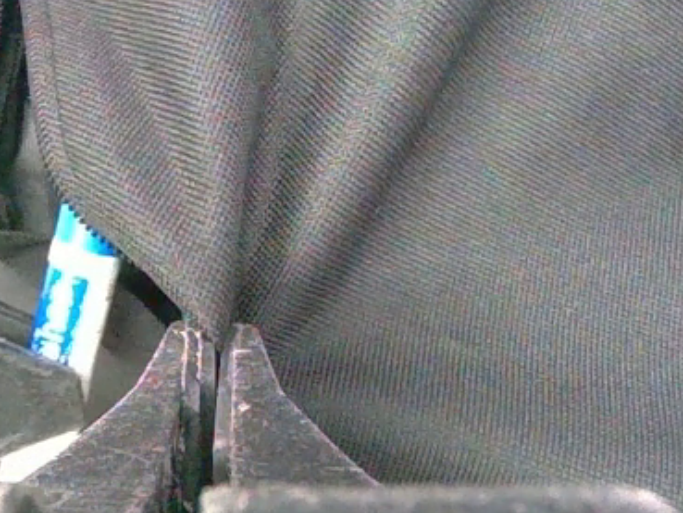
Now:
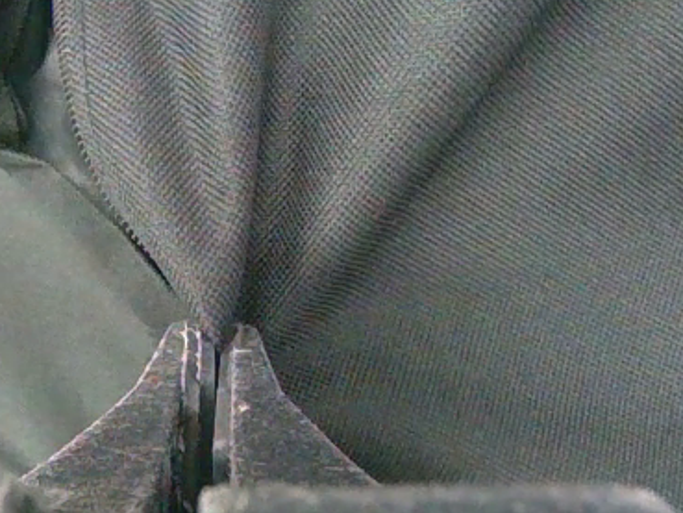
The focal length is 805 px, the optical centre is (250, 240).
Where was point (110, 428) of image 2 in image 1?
on the gripper
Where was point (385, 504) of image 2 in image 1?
on the gripper
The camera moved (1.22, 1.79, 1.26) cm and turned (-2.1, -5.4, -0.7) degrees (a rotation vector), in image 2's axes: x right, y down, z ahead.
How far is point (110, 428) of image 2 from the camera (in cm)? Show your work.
In image 1: it moves with the camera, so can't triangulate
Estimated depth: about 9.3 cm
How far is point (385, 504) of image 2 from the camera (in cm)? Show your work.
In image 1: it moves with the camera, so can't triangulate
Estimated depth: about 3.3 cm
